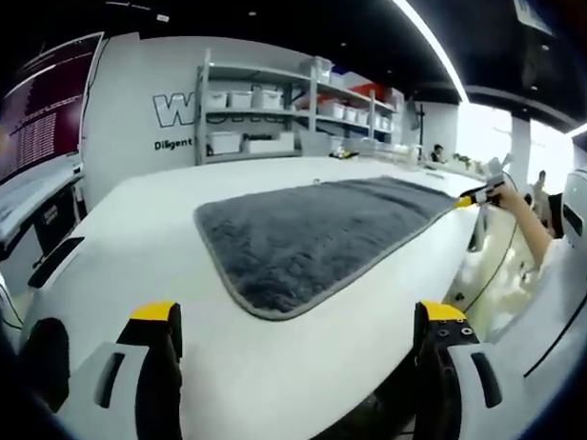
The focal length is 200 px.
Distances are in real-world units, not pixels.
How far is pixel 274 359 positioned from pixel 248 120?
3070 millimetres

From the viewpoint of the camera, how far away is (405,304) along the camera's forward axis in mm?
155

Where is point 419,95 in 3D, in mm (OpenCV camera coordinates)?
(4038, -3989, 4657)

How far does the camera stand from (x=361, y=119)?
3280mm

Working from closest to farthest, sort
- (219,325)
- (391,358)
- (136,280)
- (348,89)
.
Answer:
(391,358), (219,325), (136,280), (348,89)

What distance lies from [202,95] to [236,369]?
90.76 inches

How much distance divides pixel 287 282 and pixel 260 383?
3.80 inches

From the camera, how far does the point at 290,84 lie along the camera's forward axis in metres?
2.700

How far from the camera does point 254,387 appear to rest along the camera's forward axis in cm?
9.1

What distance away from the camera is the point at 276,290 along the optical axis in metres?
0.168

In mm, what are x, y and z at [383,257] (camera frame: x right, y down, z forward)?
(111, 47, 230)

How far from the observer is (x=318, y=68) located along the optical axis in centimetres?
240.6

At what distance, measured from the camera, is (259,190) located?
49.9 cm

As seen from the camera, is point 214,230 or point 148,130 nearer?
point 214,230

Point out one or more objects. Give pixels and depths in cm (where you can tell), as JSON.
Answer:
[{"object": "white table", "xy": [150, 236], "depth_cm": 26.2}, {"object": "dark monitor", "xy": [41, 109]}, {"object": "grey fluffy towel", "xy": [312, 232], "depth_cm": 27.6}]

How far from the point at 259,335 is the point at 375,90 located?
573.6cm

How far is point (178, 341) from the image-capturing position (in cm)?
8.0
